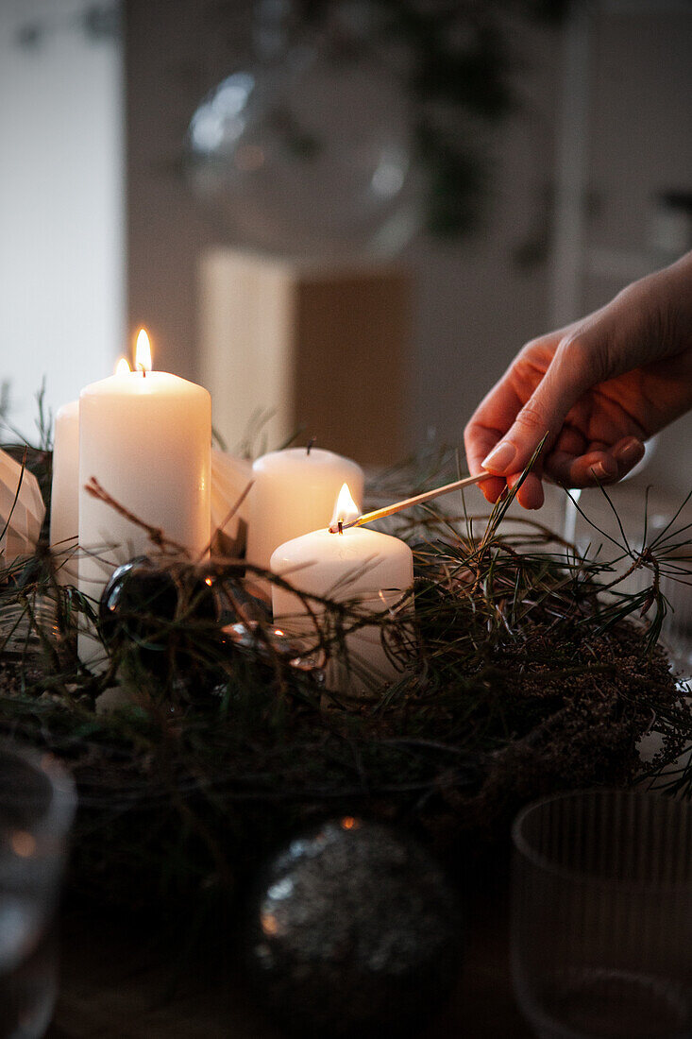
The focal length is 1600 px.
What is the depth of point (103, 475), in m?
0.710
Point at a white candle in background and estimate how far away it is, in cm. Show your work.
Pixel: (142, 467)
Edges: (95, 598), (147, 342)
Span in pixels = √((147 − 95)² + (598 − 342)²) = 261 px
Actual span ≈ 11.6 cm
Distance = focal length × actual span / span in pixels = 1600 × 11.6 / 261 = 71.1 cm
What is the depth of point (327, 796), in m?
0.617
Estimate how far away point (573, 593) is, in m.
0.781
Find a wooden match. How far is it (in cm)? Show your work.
Pixel: (409, 502)
Edges: (329, 531), (492, 473)
Span in pixels = √((492 − 329)² + (531 − 473)²) = 173 px
Actual span ≈ 8.1 cm
Distance = focal length × actual span / span in pixels = 1600 × 8.1 / 173 = 74.9 cm
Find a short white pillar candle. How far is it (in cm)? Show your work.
Pixel: (344, 581)
Edges: (326, 529), (373, 687)
Span in pixels = √((373 − 326)² + (687 − 529)²) = 165 px
Actual span ≈ 7.4 cm
Distance = focal length × actual span / span in pixels = 1600 × 7.4 / 165 = 71.8 cm
